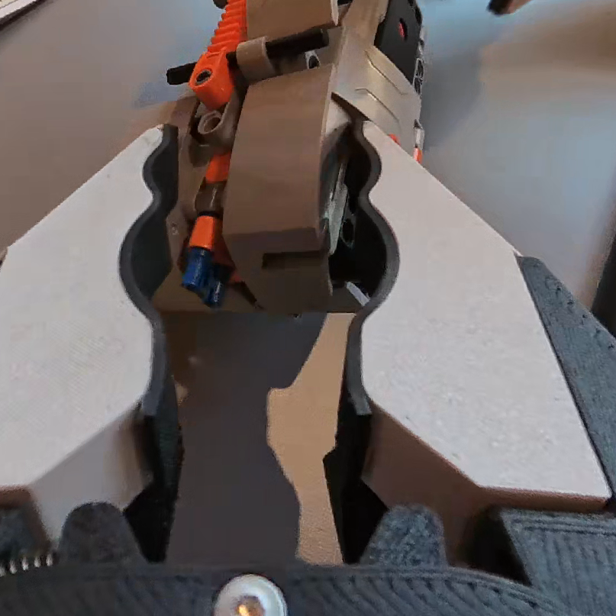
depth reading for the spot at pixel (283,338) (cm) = 19.4
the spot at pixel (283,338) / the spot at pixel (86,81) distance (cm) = 11.6
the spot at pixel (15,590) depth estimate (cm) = 5.6
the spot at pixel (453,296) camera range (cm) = 8.9
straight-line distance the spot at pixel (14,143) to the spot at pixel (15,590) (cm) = 17.2
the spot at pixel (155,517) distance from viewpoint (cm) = 16.7
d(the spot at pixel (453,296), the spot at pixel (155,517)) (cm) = 11.1
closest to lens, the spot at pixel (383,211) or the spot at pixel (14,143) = spot at pixel (383,211)
